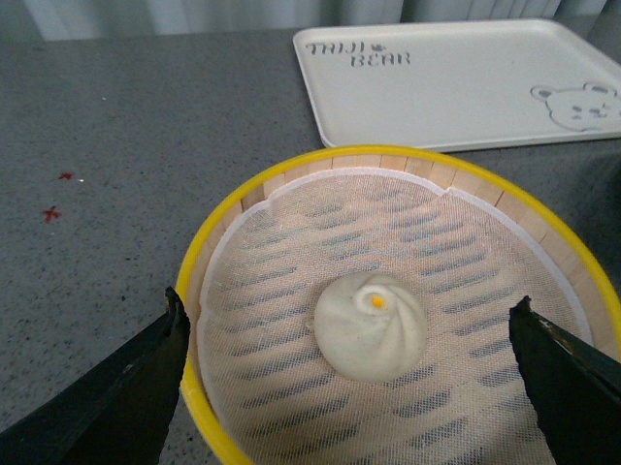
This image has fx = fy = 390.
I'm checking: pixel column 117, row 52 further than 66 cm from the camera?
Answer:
Nope
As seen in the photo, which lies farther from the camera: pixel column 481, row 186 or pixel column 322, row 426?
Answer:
Pixel column 481, row 186
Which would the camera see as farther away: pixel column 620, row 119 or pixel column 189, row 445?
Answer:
Pixel column 620, row 119
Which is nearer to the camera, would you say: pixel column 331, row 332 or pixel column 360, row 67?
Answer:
Pixel column 331, row 332
